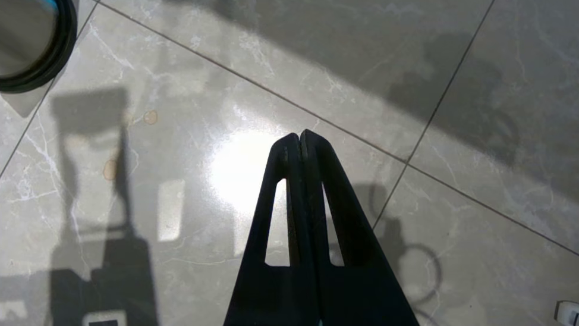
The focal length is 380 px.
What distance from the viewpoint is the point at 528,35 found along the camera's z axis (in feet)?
2.04

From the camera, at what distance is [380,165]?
0.61 metres

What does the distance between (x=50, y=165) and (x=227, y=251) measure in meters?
0.34

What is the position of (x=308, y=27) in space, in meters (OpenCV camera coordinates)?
(0.030, -0.224, 0.633)

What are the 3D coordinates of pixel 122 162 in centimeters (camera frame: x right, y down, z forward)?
(-28.0, 0.0, 62.5)

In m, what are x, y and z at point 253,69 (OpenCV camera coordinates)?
(-0.060, -0.154, 0.631)

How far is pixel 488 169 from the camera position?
611 mm

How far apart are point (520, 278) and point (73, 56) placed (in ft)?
2.67

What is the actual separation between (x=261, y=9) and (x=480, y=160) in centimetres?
43.0

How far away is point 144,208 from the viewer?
621 mm

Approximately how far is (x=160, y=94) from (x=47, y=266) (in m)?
0.35

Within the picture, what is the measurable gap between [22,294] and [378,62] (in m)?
0.71

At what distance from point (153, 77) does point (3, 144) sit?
28.7 centimetres

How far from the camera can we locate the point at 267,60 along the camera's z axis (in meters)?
0.63

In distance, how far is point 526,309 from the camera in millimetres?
603

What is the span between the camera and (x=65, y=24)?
620 mm

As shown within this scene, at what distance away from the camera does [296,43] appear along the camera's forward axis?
24.90 inches

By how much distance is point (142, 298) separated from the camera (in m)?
0.61
